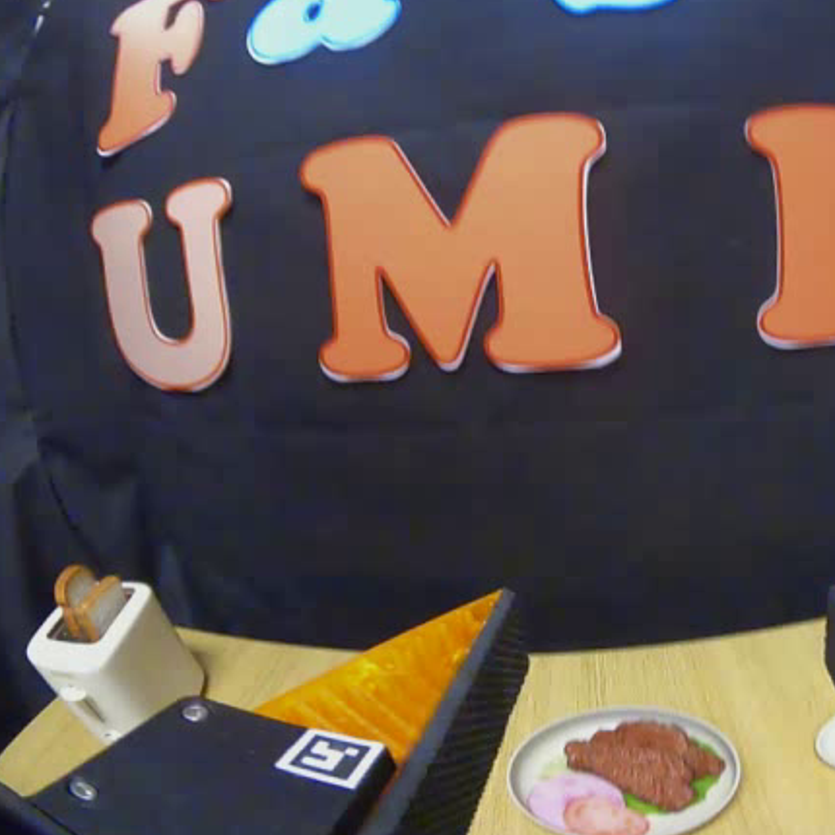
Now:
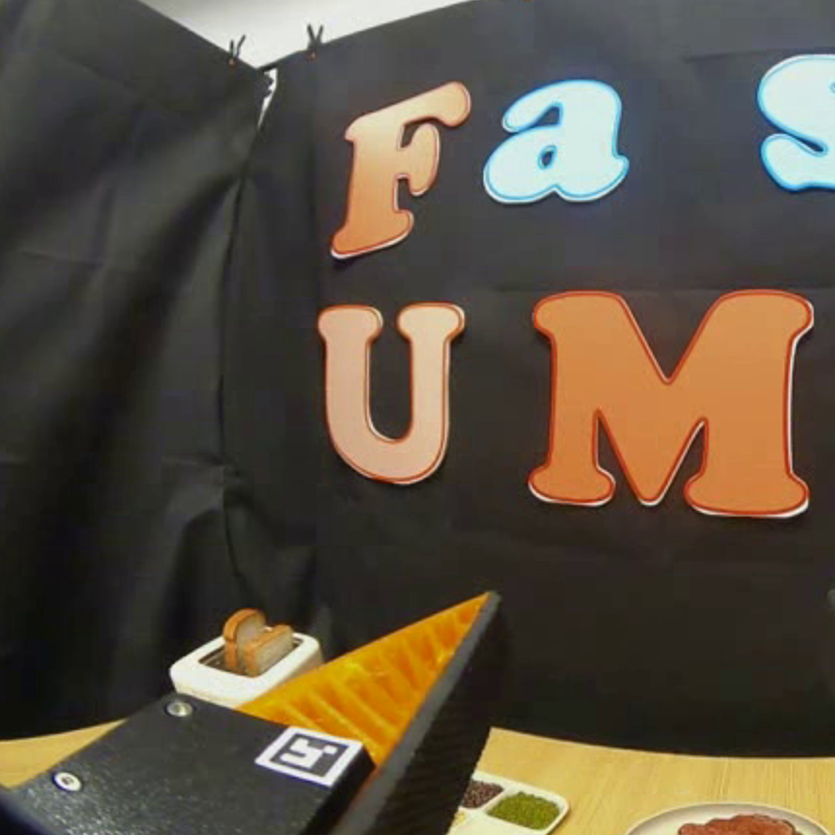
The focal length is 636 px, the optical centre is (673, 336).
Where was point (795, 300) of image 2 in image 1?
[583, 122]
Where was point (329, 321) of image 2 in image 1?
[102, 225]
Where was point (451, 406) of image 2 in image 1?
[228, 290]
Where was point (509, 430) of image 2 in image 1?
[291, 305]
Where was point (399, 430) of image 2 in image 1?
[182, 328]
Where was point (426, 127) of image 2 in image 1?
[190, 4]
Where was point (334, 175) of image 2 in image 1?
[100, 73]
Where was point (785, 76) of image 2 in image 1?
out of view
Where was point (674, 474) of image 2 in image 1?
[471, 329]
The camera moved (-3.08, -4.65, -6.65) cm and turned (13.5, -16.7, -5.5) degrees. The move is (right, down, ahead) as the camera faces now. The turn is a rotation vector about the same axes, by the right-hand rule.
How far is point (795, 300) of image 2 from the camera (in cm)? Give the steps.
Same point in image 1: (583, 122)
Lens distortion: too large to triangulate
Depth by eye ≈ 74.8 cm
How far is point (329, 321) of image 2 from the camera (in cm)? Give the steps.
Same point in image 1: (102, 225)
Lens distortion: too large to triangulate
Depth by eye ≈ 93.5 cm
